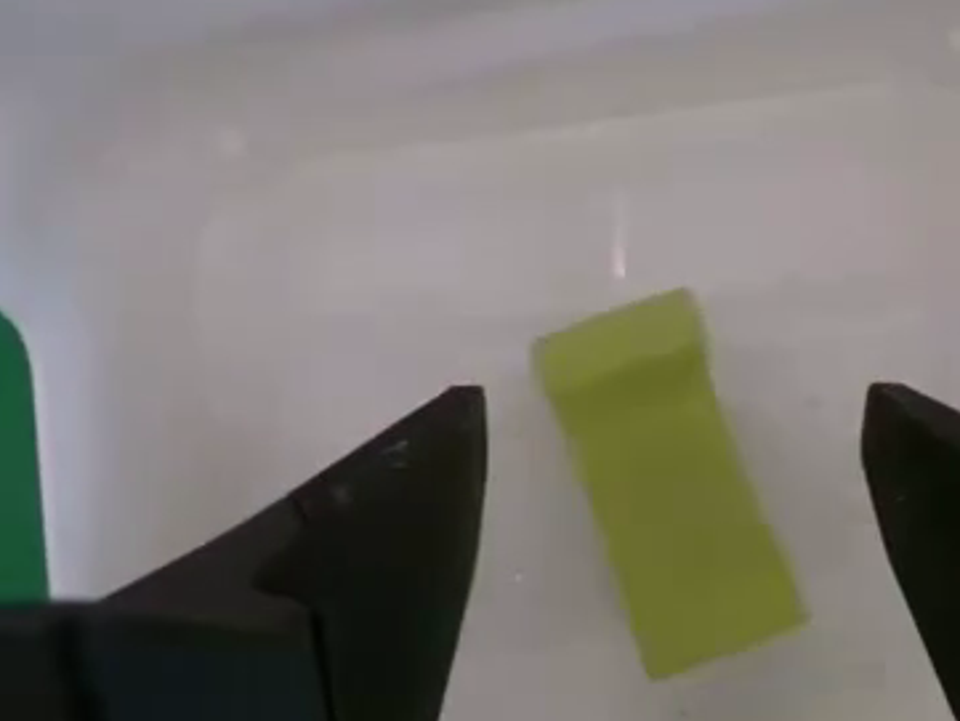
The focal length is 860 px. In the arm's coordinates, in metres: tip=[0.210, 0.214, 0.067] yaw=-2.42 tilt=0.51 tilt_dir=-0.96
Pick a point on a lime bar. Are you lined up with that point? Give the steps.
Lime bar: at (663, 498)
Where the gripper would land: (631, 433)
Offset right in the picture ≈ 0.006 m
Offset up in the picture ≈ -0.012 m
Picture right, in the arm's axes = (cos(yaw), sin(yaw)) = (cos(-2.42), sin(-2.42)) = (-0.751, -0.661)
Picture up, in the arm's axes = (-sin(yaw), cos(yaw)) = (0.661, -0.751)
Move = offset right × picture right + offset up × picture up = 0.006 × (-0.751, -0.661) + (-0.012) × (0.661, -0.751) = (-0.012, 0.005) m
Goal = tip + move = (0.210, 0.214) + (-0.012, 0.005) = (0.198, 0.219) m
Distance to move = √((-0.012)² + 0.005²) = 0.013 m
Lined up (within 0.02 m)? 0.013 < 0.02, so yes
